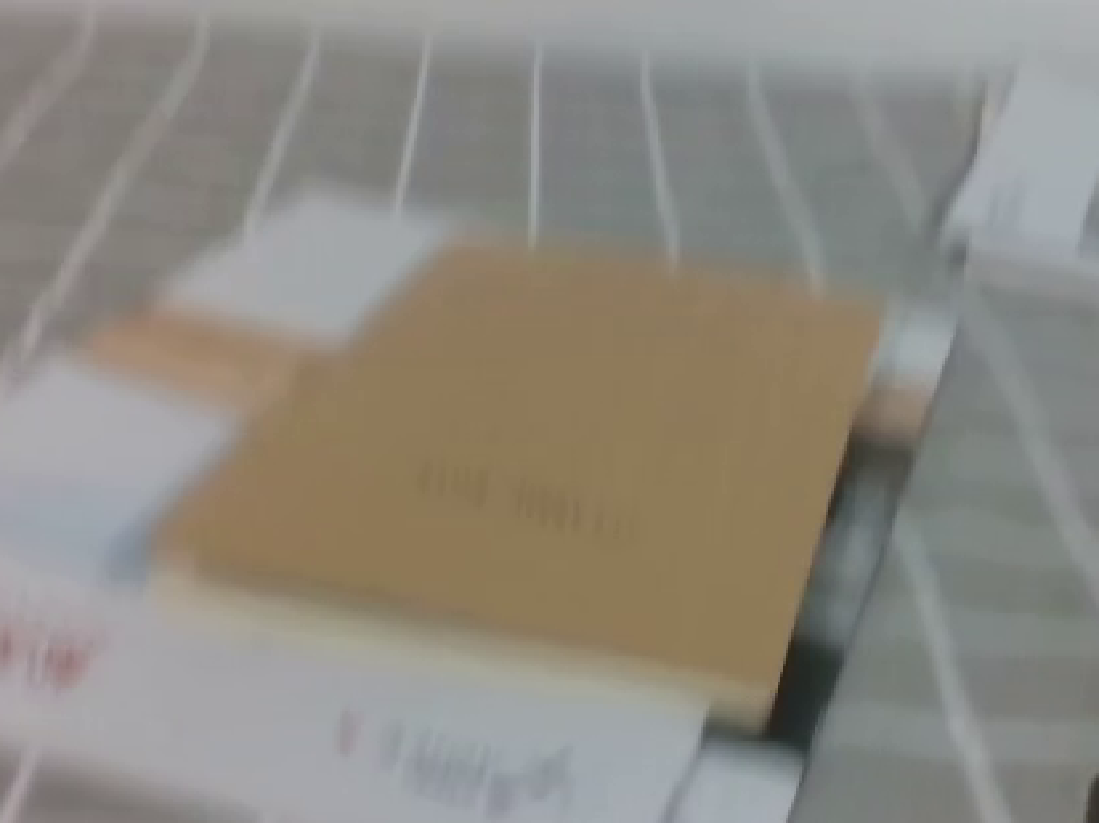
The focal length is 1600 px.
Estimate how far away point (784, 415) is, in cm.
42.3
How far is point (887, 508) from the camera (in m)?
0.416
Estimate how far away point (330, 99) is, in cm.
63.9
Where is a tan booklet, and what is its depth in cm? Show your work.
Position in the image: (537, 460)
Edges: (298, 376), (828, 514)
Apparent size = √((828 − 298)² + (514 − 376)²) = 548 px
Real size ≈ 14.4 cm
Depth = focal length × real size ÷ apparent size = 1600 × 14.4 ÷ 548 = 42.0 cm
